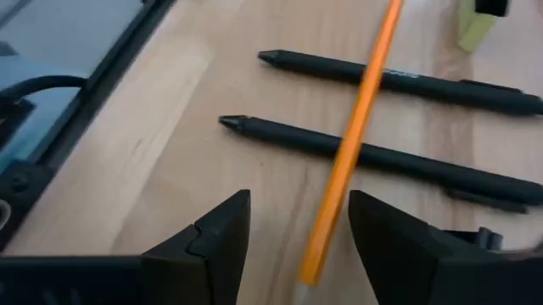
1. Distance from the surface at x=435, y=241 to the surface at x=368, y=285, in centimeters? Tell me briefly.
distance from the surface at x=368, y=285 to the surface at x=435, y=241 is roughly 4.9 centimeters
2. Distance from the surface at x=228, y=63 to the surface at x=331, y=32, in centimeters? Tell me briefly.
distance from the surface at x=331, y=32 to the surface at x=228, y=63 is roughly 6.3 centimeters
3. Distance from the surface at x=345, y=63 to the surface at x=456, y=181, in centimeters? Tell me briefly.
distance from the surface at x=456, y=181 to the surface at x=345, y=63 is roughly 7.6 centimeters
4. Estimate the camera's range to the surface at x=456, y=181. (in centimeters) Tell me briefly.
The z-distance from the camera to the surface at x=456, y=181 is 11.4 centimeters.
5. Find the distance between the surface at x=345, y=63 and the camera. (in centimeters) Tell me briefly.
The distance between the lens and the surface at x=345, y=63 is 14.2 centimeters.
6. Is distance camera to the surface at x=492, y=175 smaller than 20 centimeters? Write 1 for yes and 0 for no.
1
